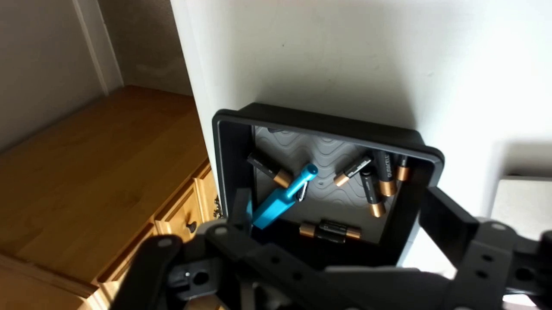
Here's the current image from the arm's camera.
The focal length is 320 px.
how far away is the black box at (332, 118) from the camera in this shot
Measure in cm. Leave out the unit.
26.5

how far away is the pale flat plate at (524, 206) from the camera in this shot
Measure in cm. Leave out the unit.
25.8

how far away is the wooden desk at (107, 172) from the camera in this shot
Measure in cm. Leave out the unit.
85.6

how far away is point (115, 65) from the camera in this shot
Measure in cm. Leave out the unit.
127.9

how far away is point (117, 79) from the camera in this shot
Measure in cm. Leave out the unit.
130.4

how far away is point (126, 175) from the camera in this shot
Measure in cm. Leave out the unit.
84.4

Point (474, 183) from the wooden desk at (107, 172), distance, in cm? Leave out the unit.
86.0

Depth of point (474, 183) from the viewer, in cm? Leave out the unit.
26.7

